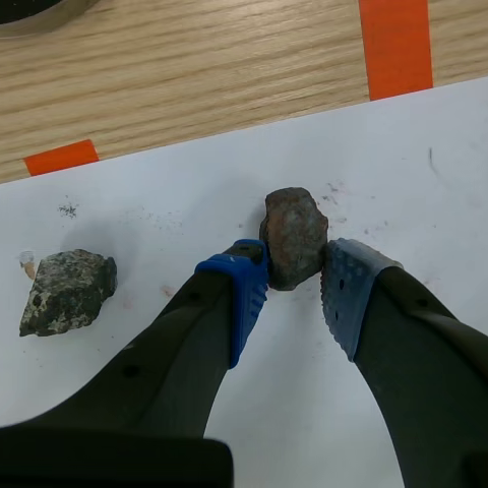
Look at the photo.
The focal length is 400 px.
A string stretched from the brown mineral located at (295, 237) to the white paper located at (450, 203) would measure 53 mm.
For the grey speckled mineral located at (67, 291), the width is 19 mm.
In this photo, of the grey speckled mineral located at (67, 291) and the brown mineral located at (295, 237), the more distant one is the brown mineral.
